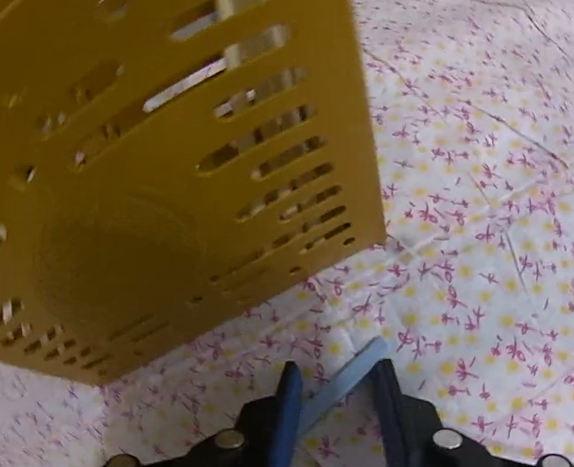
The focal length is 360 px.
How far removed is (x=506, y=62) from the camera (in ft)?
0.544

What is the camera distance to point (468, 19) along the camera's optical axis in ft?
0.625

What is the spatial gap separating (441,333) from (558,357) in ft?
0.152

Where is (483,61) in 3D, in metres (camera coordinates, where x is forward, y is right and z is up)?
(0.170, 0.107, 0.103)

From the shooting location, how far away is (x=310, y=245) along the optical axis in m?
0.125

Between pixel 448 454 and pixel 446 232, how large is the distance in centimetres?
9.1

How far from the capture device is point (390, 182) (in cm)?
15.1

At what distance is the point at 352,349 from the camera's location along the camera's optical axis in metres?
0.122

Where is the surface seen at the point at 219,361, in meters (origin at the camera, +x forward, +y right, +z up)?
(0.135, -0.028, -0.049)

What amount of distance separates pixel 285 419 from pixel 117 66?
8.7 cm

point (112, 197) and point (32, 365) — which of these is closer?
point (112, 197)

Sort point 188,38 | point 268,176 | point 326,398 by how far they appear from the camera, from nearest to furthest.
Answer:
1. point 188,38
2. point 268,176
3. point 326,398

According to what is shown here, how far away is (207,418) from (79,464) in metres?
0.082

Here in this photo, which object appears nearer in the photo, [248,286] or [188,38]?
[188,38]

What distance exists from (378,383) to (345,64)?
0.291 ft

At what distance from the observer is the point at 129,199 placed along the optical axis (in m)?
0.077

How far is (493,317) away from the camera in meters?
0.112

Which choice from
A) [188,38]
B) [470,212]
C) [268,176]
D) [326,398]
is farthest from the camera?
[470,212]

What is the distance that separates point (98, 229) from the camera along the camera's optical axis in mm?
79

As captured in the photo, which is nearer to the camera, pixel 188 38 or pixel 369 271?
pixel 188 38

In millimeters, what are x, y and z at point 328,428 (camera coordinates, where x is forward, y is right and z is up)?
(111, 13, -66)

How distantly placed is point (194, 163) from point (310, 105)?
0.028 meters

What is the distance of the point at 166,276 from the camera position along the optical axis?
4.13 inches
